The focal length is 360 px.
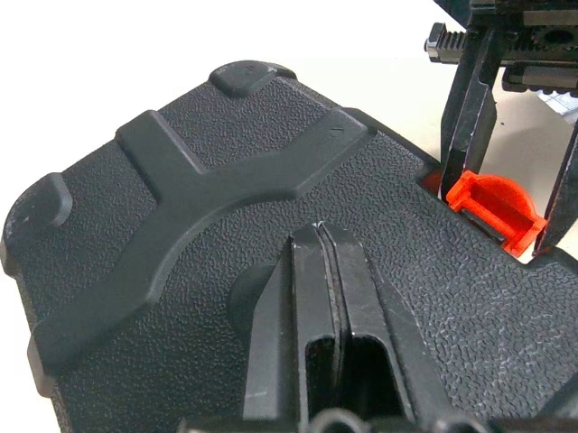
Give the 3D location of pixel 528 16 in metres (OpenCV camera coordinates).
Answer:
(0.080, -0.067, 0.116)

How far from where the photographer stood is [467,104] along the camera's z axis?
12.4 cm

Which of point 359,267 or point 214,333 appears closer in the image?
point 359,267

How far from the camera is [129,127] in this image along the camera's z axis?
16.0 centimetres

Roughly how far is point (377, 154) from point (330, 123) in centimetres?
2.4

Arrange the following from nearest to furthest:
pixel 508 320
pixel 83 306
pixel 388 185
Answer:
pixel 508 320
pixel 388 185
pixel 83 306

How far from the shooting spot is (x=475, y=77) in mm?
123

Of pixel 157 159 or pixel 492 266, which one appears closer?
pixel 492 266

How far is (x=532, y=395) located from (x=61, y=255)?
0.549 feet

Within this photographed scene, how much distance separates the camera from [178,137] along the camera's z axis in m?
0.151

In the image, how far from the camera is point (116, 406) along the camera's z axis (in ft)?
0.385

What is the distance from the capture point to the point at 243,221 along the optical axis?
13.4 cm

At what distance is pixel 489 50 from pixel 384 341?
0.110 meters

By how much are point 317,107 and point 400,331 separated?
99mm

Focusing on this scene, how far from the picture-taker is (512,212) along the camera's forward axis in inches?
4.14

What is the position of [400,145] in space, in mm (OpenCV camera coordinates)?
(40, -26, 126)

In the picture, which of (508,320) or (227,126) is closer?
(508,320)

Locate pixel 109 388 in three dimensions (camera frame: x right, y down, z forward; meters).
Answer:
(-0.059, 0.057, 0.119)

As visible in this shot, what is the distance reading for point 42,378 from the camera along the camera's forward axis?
0.116m

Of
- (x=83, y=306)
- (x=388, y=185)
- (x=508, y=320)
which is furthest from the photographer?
(x=83, y=306)

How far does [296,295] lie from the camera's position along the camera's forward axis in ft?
0.237

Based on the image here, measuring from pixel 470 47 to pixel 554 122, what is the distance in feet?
0.273

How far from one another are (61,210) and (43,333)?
50 millimetres
